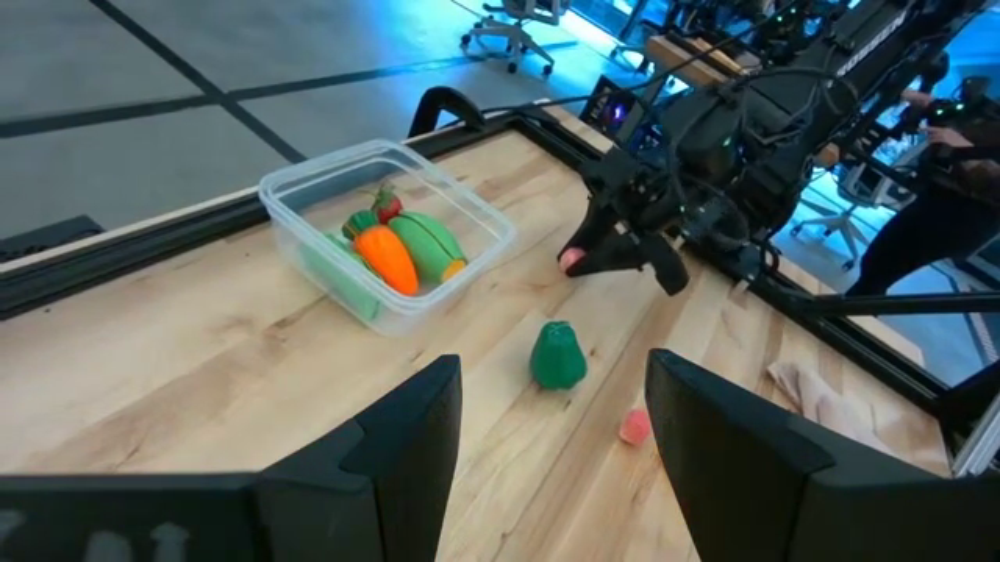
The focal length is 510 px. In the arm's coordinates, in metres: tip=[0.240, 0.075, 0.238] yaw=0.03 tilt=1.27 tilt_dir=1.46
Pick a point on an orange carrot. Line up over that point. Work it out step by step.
Orange carrot: at (385, 256)
Going straight down, the gripper lands: below the picture
Gap right in the picture ≈ -0.034 m
Gap up in the picture ≈ 0.278 m
Picture right, in the arm's axes = (cos(yaw), sin(yaw)) = (cos(0.03), sin(0.03)) = (1.000, 0.030)
Picture up, in the arm's axes = (-sin(yaw), cos(yaw)) = (-0.030, 1.000)
Move = gap right · picture right + gap up · picture up = -0.034 · (1.000, 0.030) + 0.278 · (-0.030, 1.000) = (-0.042, 0.277) m
New position = tip + move = (0.240, 0.075) + (-0.042, 0.277) = (0.198, 0.352) m
Length of the move = √((-0.042)² + 0.277²) = 0.280 m
Lined up before moving (within 0.02 m)? 0.280 ≥ 0.02, so no
